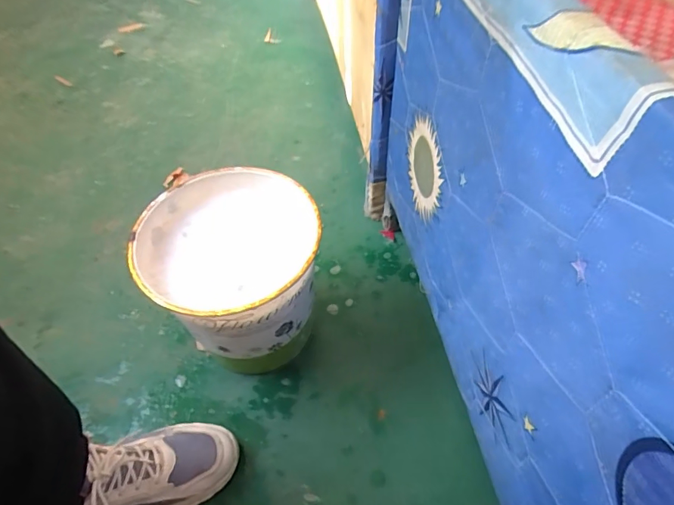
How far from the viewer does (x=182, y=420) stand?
0.620m

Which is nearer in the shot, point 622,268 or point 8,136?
point 622,268

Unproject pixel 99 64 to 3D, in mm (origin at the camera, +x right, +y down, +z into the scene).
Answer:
(-634, -502, 1208)

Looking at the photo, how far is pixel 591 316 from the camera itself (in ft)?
0.818

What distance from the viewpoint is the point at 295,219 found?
21.47 inches

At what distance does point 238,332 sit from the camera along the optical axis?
0.518 meters

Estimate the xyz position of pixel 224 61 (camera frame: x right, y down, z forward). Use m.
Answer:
(-0.295, -0.505, 1.183)

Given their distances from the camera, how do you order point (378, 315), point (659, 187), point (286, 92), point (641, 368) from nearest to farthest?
point (659, 187)
point (641, 368)
point (378, 315)
point (286, 92)

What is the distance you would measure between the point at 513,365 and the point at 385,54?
0.421 m

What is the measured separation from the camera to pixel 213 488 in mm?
554

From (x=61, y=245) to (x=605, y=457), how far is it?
34.55 inches

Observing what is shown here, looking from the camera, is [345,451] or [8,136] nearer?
[345,451]

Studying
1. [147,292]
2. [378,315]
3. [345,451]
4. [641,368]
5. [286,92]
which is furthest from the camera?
[286,92]

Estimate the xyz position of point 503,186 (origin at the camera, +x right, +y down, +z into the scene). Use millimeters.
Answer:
(124, -49, 329)

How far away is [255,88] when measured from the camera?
1.131 m

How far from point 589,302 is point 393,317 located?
464 millimetres

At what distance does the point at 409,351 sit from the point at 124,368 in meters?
0.426

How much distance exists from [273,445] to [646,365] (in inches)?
19.47

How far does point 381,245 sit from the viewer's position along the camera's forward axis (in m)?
0.809

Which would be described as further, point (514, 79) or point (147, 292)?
point (147, 292)

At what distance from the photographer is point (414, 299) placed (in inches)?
28.18

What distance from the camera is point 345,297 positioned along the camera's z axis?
733 mm

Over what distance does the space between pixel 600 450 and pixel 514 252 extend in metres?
0.138
